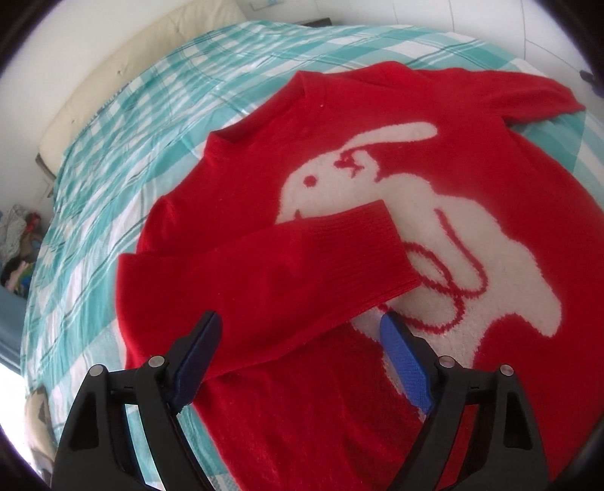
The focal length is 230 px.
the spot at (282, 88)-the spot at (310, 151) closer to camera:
the spot at (310, 151)
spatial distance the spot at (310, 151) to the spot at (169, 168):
21.0 centimetres
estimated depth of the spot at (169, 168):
27.4 centimetres
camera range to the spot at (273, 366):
11.6 centimetres
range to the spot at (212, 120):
29.3 centimetres
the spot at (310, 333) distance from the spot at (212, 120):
32.6 centimetres
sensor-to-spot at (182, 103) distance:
54.2 centimetres
